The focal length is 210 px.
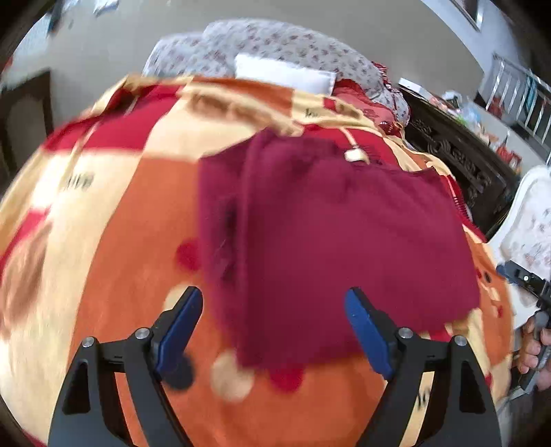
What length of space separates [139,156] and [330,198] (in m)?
0.242

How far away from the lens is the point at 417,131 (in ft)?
3.294

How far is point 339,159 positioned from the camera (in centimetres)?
27.9

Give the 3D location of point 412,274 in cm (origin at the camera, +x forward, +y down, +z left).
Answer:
(20.2, 5.1, -15.9)

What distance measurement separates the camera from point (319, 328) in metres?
0.151

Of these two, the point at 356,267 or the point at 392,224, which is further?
the point at 392,224

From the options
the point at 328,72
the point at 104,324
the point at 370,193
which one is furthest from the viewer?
the point at 328,72

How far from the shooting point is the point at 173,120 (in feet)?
0.837

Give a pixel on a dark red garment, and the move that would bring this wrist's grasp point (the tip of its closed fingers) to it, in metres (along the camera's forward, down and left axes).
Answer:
(331,241), offset (0.067, -0.024, -0.055)

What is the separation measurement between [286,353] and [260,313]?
0.122 feet

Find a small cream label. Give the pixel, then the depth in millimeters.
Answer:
(356, 155), 292 millimeters

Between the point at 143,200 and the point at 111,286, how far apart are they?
0.317 ft

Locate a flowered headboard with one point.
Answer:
[276, 45]

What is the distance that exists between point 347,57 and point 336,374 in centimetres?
111.7

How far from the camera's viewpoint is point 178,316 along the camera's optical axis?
80mm

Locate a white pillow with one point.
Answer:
(286,74)

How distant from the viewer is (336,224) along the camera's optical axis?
0.701 ft

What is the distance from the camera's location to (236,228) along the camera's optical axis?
168 millimetres

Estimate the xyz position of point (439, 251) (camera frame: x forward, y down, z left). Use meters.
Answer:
(0.233, 0.031, -0.237)

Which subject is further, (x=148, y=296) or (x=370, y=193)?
(x=370, y=193)

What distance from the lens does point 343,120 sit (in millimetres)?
462
